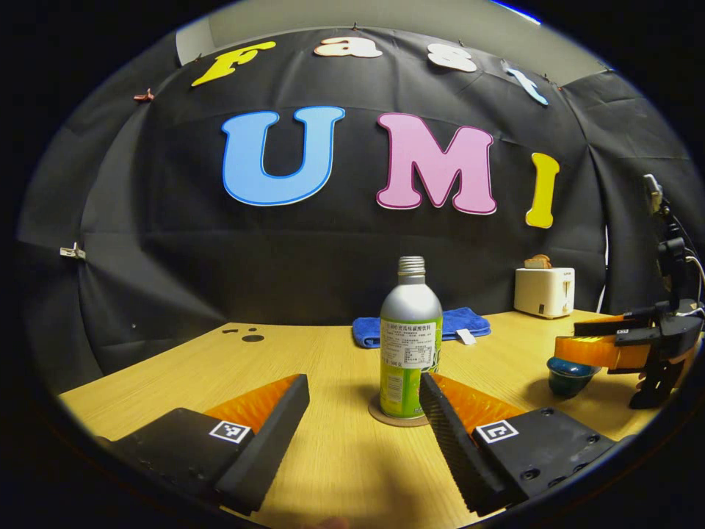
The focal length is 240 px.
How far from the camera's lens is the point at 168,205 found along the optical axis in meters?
0.491

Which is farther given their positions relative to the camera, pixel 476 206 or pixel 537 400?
pixel 476 206

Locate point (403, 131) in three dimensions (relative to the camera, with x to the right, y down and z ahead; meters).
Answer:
(0.128, -0.395, 0.513)

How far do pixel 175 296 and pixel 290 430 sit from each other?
642 mm

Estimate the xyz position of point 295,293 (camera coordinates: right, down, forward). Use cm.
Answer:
(-14.7, 8.4, 58.5)

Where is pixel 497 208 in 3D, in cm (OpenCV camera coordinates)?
(42.6, -19.1, 58.0)

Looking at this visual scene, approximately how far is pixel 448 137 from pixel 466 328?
0.582m

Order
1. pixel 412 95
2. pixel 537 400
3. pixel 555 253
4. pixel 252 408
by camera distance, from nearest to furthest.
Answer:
1. pixel 252 408
2. pixel 537 400
3. pixel 412 95
4. pixel 555 253

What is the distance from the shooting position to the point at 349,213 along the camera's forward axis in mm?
551

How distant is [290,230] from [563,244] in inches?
36.89

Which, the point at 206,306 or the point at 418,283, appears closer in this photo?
the point at 418,283

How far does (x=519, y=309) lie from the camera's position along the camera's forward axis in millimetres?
622

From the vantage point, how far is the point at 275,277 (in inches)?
22.49

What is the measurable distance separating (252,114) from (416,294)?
0.657m

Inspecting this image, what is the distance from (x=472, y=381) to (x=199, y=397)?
0.395m

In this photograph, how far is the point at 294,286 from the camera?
58.1 cm

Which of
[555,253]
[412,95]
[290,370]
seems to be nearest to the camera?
[290,370]

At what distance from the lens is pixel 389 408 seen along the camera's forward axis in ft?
0.661

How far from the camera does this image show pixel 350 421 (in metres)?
0.205

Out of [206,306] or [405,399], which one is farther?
[206,306]

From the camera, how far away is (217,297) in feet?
1.854

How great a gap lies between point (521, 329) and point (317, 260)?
559mm

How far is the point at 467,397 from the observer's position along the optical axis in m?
0.097
